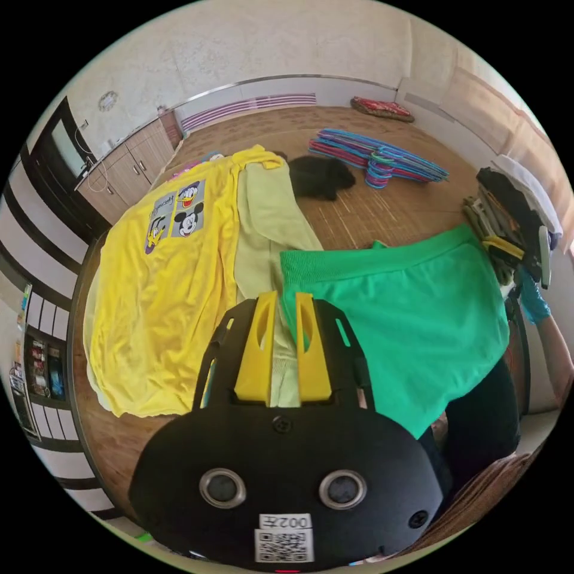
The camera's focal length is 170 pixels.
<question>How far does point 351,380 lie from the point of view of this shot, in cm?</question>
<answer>6.4cm, roughly.</answer>
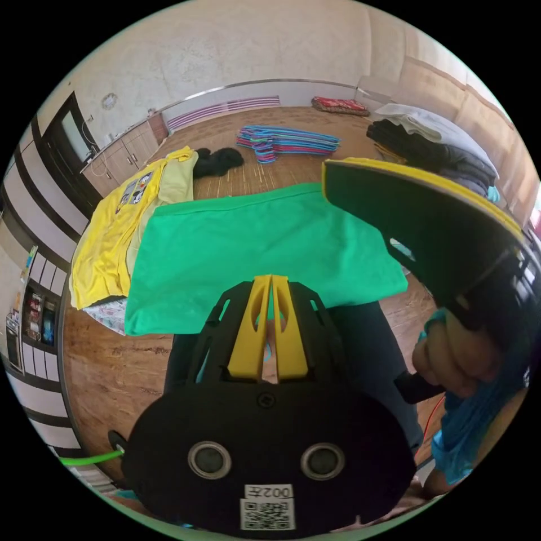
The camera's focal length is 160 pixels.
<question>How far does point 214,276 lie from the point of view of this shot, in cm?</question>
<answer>29.0cm, roughly.</answer>
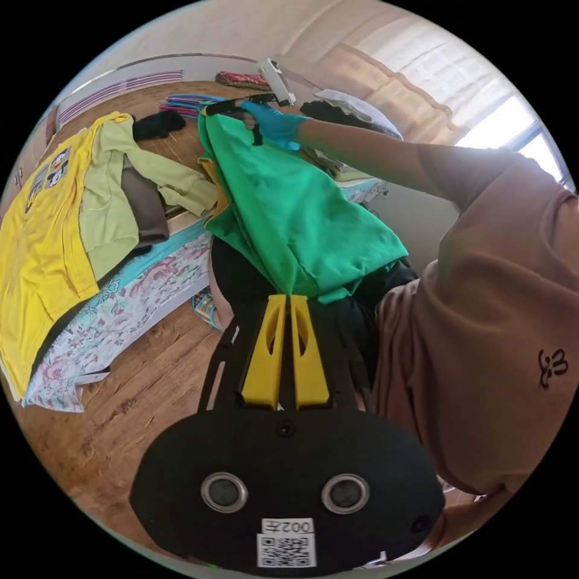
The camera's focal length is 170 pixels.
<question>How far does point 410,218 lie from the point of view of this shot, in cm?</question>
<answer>138.4cm, roughly.</answer>
